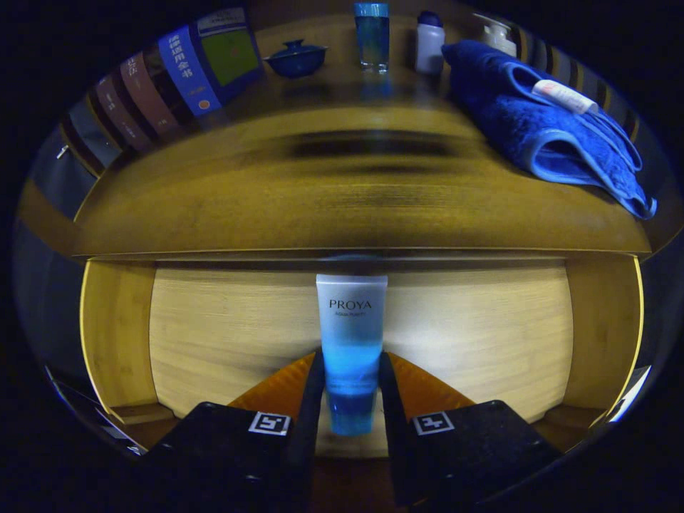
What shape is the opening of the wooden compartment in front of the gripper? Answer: Roughly rectangular
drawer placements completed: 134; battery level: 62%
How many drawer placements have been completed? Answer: 134 drawer placements have been completed.
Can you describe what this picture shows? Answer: A gripper holds a PROYA tube over an open wooden drawer, with books, a lidded bowl, bottles and a blue towel on the wooden surface behind it.
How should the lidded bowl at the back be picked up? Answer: Support it from underneath and keep it level so the lid doesn't slide off.
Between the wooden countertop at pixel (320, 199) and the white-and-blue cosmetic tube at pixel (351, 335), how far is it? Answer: ~7.8cm.
